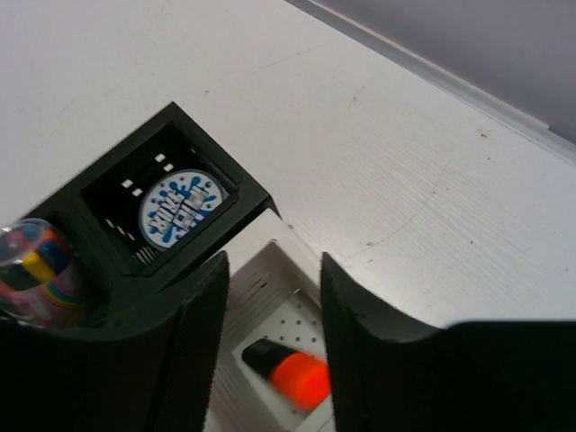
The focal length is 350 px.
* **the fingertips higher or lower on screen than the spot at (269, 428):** higher
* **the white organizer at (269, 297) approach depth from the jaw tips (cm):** 3.3
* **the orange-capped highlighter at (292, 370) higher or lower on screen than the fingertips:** lower
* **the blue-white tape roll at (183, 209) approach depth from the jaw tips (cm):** 7.9
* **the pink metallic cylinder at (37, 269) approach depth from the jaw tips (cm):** 1.5
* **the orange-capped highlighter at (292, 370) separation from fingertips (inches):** 2.6
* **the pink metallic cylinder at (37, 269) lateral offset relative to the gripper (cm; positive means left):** +12.8
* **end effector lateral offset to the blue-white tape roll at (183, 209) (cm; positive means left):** +6.7
